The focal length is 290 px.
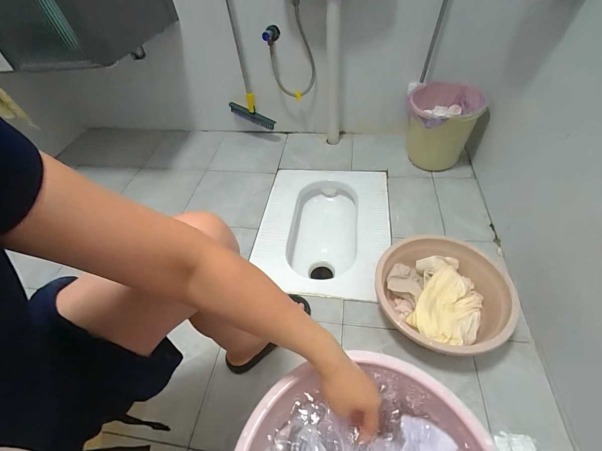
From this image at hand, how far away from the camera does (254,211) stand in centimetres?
110.7

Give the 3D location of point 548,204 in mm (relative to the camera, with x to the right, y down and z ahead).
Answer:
(851, -72, 1009)

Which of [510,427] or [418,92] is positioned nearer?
[510,427]

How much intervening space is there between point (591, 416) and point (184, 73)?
1624mm

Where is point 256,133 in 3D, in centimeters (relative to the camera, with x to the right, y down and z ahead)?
(-21.0, -43.9, 139.1)

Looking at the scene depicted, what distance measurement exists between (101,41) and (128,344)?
36.73 inches

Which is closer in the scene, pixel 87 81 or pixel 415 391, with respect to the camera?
pixel 415 391

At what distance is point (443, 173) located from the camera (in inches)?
46.32

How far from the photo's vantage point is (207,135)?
1.472 m

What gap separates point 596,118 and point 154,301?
1.139 meters

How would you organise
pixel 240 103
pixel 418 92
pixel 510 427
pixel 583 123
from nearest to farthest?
pixel 510 427
pixel 583 123
pixel 418 92
pixel 240 103

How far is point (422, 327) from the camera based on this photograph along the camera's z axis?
670mm

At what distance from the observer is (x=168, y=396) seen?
2.188 feet

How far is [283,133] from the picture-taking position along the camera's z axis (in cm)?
141.2

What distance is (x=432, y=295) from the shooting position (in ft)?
2.309

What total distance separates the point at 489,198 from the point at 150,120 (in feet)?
5.204

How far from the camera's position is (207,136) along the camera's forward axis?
1466mm

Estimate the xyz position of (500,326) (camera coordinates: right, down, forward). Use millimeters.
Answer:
(424, 216, 623)

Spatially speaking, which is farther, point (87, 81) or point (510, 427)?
point (87, 81)

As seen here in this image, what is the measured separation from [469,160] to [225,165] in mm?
988

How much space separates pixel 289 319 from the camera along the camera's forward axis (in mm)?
327

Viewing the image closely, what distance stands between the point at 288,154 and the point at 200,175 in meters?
0.393

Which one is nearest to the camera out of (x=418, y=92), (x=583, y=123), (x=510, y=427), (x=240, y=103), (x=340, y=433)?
(x=340, y=433)
